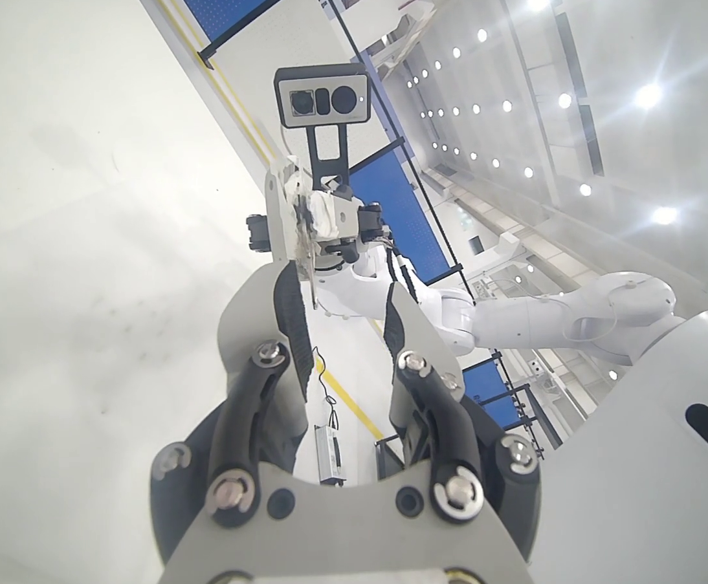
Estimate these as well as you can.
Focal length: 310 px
In camera coordinates, the point at <490, 476> has a depth of 7.1 cm.
Out of the point at <683, 256> and the point at <170, 168>, closest to the camera is the point at <170, 168>.
The distance between the lens and the point at <113, 386> is 21.9 cm.
The segment joining the point at <683, 256> and the point at <622, 188> has a length of 137.4 cm.
As far as I can tell, the point at <184, 352> is 29.2 cm from the camera.
